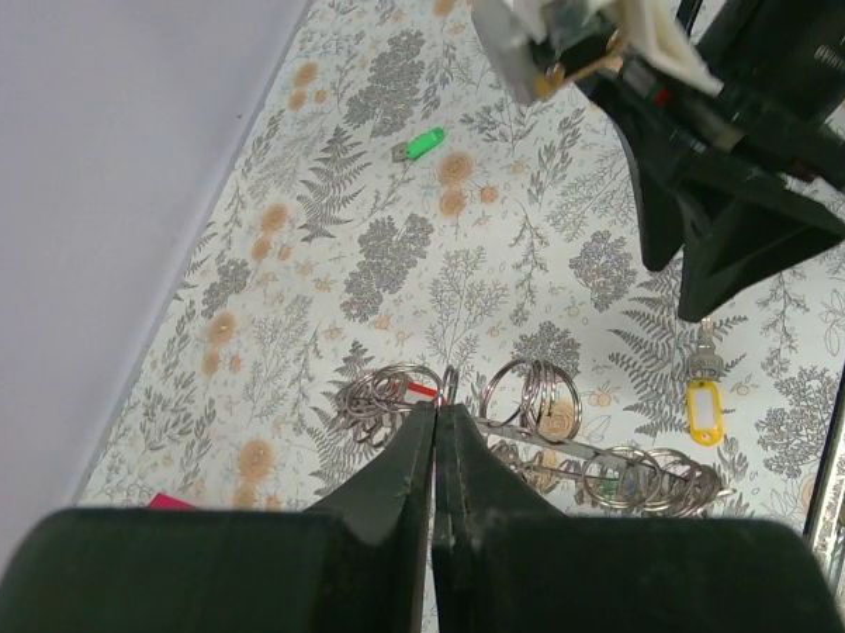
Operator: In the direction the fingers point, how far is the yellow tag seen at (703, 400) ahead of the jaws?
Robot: 14.6 centimeters.
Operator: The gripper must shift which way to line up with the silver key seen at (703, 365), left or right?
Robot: From what I can see, right.
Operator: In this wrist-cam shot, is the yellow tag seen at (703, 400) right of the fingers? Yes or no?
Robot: yes
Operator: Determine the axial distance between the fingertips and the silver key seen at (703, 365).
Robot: 17.1 centimeters.
